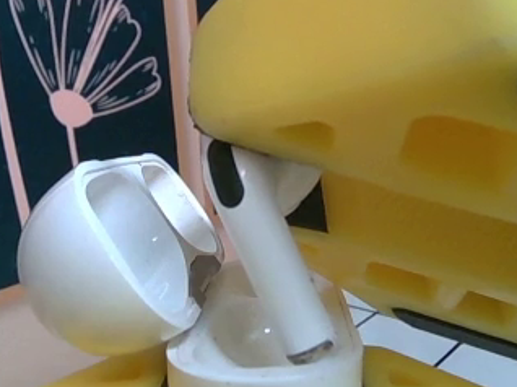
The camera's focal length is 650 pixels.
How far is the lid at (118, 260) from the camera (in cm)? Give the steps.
Real size ≈ 2.3 cm
Edges: (67, 175), (167, 341)
Apparent size = sqrt((167 - 67)^2 + (341 - 175)^2) = 194 px
Depth = focal length * real size / apparent size = 650 * 2.3 / 194 = 7.7 cm
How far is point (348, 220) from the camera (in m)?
0.08
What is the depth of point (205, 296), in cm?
8.1
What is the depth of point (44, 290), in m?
0.08
